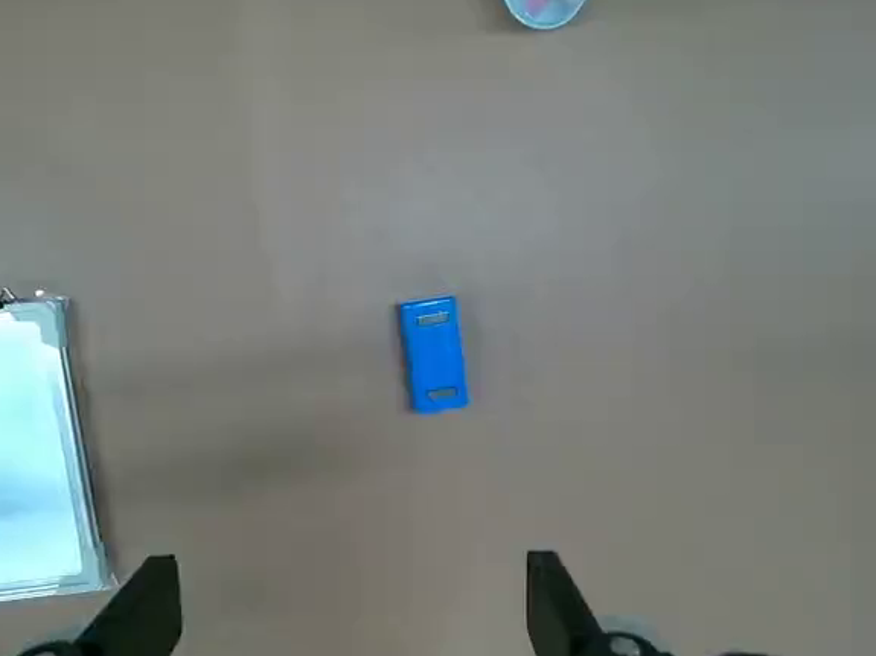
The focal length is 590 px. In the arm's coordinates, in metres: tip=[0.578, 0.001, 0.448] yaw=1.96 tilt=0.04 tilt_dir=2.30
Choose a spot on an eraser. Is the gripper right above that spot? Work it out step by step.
Eraser: at (430, 353)
Where the gripper would land: (366, 360)
Gap right in the image ≈ 0.061 m
Gap up in the image ≈ 0.009 m
Image right, in the arm's axes = (cos(yaw), sin(yaw)) = (cos(1.96), sin(1.96)) = (-0.379, 0.925)
Image up, in the arm's axes = (-sin(yaw), cos(yaw)) = (-0.925, -0.379)
Move = gap right · image right + gap up · image up = 0.061 · (-0.379, 0.925) + 0.009 · (-0.925, -0.379) = (-0.031, 0.053) m
New position = tip + move = (0.578, 0.001) + (-0.031, 0.053) = (0.547, 0.054) m
Distance to move = √((-0.031)² + 0.053²) = 0.061 m
Lined up (within 0.02 m)? 0.061 ≥ 0.02, so no
